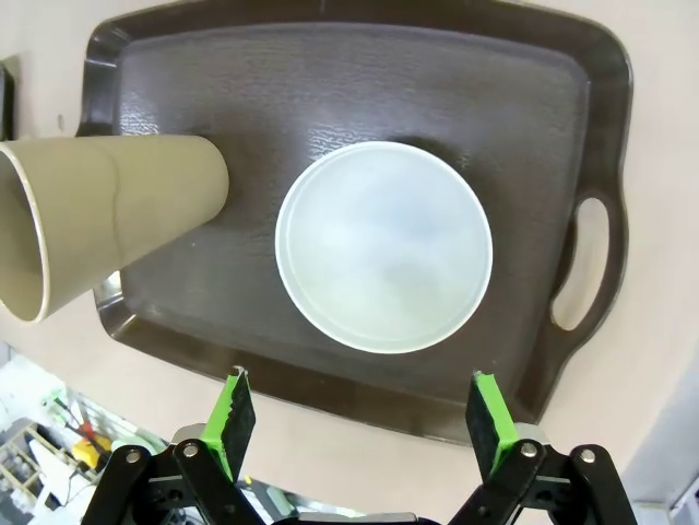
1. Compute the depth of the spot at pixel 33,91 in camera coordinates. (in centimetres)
approx. 30.0 cm
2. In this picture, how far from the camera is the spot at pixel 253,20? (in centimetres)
approx. 22.1 cm
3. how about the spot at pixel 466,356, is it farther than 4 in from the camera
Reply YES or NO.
YES
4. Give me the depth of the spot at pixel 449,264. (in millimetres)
approx. 239 mm
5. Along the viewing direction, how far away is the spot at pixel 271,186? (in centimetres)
approx. 26.1 cm
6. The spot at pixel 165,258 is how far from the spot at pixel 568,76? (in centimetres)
approx. 32.2 cm
